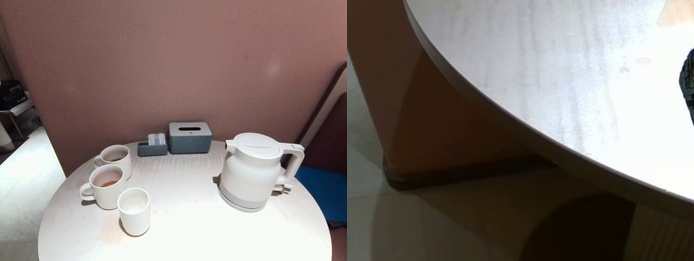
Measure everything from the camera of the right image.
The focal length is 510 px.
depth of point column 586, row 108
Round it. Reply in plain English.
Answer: It's 29 cm away.
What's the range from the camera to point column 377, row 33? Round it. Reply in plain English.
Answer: Point column 377, row 33 sits about 82 cm away.
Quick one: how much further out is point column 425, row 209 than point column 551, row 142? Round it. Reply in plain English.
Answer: It's 76 cm farther away.
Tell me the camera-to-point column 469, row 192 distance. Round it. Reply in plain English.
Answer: Looks like 106 cm.
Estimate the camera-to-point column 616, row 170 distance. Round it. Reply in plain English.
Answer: Roughly 27 cm from the viewpoint.
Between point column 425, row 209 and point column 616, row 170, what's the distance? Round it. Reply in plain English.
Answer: approx 83 cm
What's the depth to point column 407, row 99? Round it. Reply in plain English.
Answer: The camera is 93 cm from point column 407, row 99.
